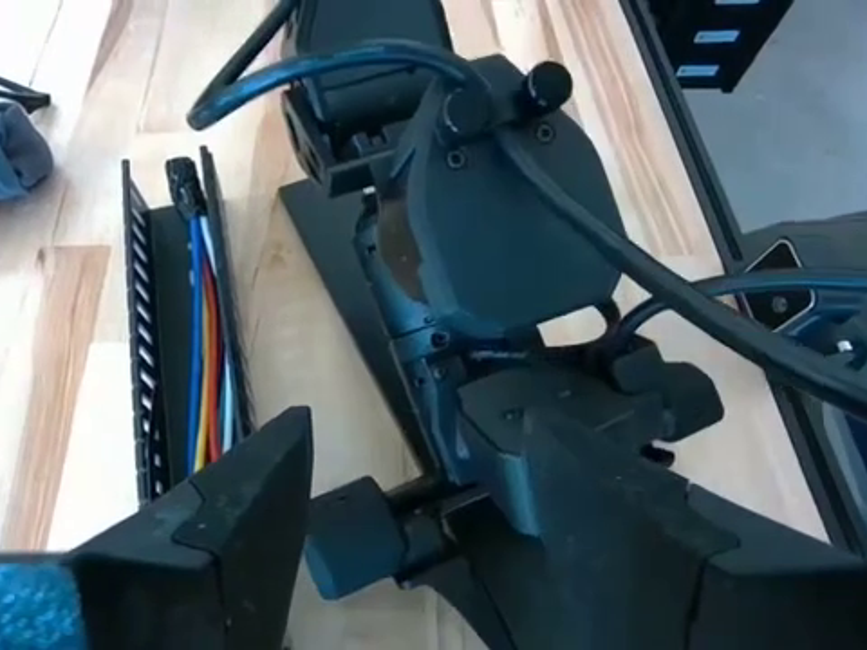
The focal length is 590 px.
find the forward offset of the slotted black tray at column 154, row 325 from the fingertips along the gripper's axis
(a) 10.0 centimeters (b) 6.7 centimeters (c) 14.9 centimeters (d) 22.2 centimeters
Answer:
(d)
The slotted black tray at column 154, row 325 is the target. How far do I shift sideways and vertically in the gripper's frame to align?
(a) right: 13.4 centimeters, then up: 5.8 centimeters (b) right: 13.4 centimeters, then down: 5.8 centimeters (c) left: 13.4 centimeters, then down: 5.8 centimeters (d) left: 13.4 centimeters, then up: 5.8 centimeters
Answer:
(c)
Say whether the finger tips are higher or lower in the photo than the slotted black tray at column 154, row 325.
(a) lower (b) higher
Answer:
(a)
